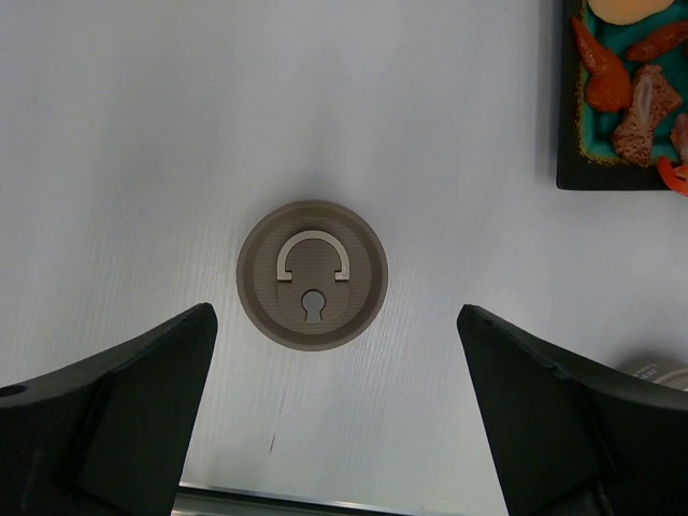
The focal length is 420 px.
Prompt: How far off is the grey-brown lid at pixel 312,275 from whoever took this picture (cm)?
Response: 31.9

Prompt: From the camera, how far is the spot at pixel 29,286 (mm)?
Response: 310

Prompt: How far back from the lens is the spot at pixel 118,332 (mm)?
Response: 320

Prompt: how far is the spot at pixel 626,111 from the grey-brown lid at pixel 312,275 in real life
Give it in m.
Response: 0.286

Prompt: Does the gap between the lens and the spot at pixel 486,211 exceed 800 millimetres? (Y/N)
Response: N

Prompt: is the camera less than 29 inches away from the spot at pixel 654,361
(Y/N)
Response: Y

